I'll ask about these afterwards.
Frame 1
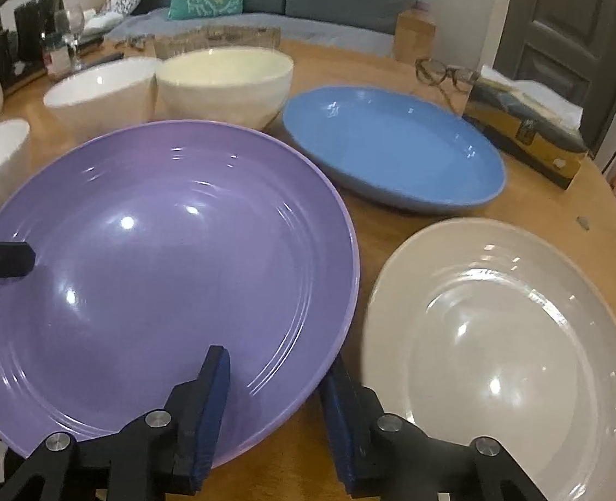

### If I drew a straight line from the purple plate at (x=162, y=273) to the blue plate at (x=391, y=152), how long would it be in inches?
Roughly 8.6 inches in a straight line.

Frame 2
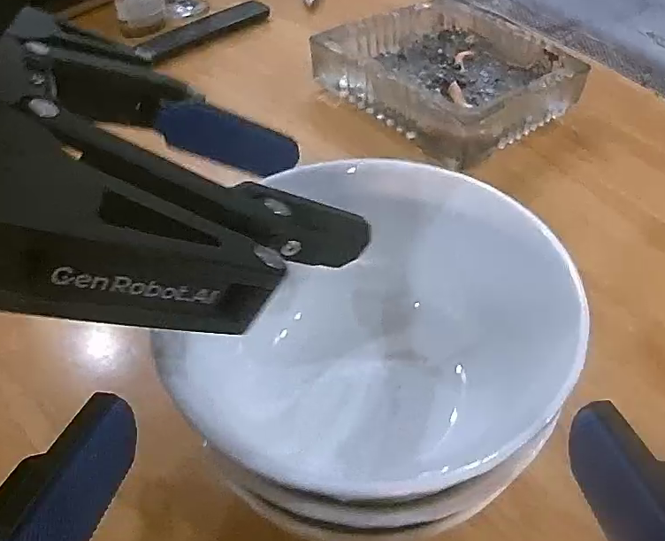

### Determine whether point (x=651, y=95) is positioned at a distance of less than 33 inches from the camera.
yes

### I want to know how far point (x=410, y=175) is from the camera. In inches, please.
Approximately 7.3 inches.

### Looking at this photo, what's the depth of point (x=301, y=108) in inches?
It's about 14.9 inches away.

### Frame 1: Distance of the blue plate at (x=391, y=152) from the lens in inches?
Roughly 11.3 inches from the viewpoint.

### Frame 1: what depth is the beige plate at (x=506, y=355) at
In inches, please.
6.2 inches, roughly.

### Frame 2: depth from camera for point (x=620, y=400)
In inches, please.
8.9 inches, roughly.

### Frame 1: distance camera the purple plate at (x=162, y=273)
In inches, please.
Somewhere near 6.5 inches.

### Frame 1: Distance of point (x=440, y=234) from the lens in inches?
Looks like 7.2 inches.

